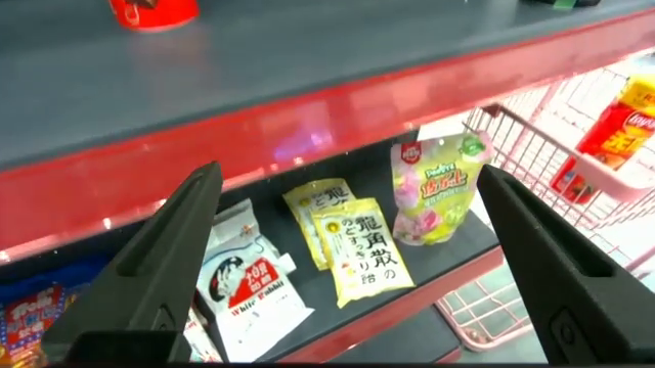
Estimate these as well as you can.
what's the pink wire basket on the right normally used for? It's normally used for carrying or holding goods while shopping.
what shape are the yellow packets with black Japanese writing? They're flat and roughly rectangular.
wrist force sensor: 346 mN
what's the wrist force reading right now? The wrist force sensor reads 346 mN.
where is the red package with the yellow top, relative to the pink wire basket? in the basket
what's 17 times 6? 17 times 6 is 102.
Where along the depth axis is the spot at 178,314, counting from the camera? 0.090 m
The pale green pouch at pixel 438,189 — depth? 0.548 m
